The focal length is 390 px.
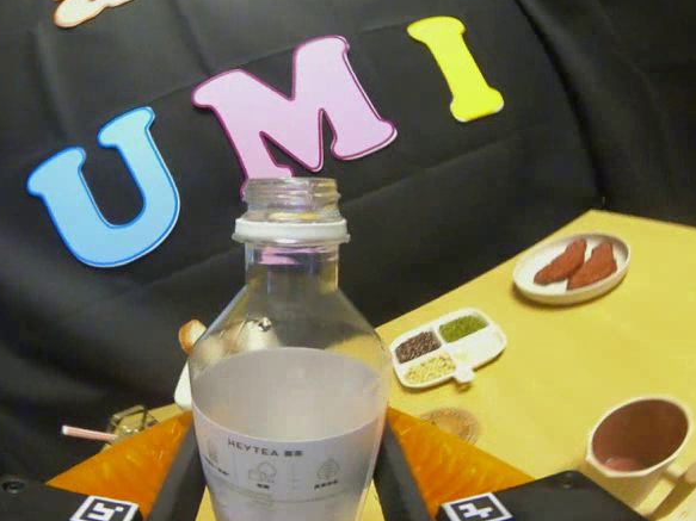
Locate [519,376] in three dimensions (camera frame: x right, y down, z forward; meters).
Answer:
(0.220, 0.166, 0.442)

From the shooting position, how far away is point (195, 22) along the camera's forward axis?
63.2 cm

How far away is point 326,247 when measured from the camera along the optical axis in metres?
0.106

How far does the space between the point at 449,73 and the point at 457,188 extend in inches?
12.35

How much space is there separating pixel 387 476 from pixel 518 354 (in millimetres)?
441

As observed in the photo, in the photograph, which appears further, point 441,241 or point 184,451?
point 441,241

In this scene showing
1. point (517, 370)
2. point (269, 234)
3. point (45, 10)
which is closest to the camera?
point (269, 234)

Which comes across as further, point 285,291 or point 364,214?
point 364,214

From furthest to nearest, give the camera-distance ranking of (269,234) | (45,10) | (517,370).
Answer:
(45,10) → (517,370) → (269,234)

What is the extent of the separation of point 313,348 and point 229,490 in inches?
2.48

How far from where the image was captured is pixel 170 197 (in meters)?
0.675

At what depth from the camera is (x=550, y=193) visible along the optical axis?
904 mm

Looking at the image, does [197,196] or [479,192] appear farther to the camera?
[479,192]

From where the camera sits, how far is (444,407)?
17.29 inches

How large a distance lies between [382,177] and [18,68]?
0.885 meters

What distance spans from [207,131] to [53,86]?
1.267ft

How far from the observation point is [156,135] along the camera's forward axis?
0.651 m

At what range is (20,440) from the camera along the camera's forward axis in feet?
2.064

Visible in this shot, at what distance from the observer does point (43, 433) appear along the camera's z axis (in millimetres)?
648

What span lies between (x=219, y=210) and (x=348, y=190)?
256mm

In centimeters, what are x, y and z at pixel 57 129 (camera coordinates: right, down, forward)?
(-58.0, -30.8, 59.1)

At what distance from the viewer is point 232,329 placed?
0.103 meters

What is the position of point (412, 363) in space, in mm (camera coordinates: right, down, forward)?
(97, 171, 548)
